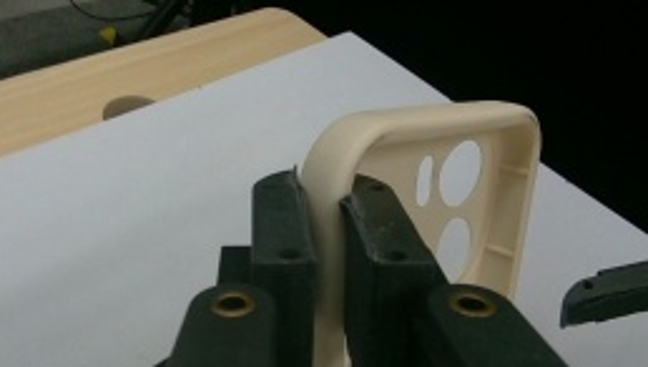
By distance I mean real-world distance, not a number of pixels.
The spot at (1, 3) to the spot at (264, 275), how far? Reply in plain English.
The segment joining the spot at (1, 3) and the spot at (264, 275) has a length of 1.831 metres.
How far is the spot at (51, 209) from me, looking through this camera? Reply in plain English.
The spot at (51, 209) lies at roughly 0.311 metres from the camera.
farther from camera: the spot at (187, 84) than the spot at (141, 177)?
Yes.
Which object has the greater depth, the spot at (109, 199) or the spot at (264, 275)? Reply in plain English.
Of the spot at (109, 199) and the spot at (264, 275), the one sitting further away is the spot at (109, 199).
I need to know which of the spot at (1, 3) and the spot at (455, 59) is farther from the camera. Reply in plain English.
Seen from the camera, of the spot at (1, 3) and the spot at (455, 59) the further one is the spot at (1, 3).
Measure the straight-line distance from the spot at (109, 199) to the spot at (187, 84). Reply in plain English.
From the spot at (109, 199) to the spot at (187, 84) it is 0.165 metres.
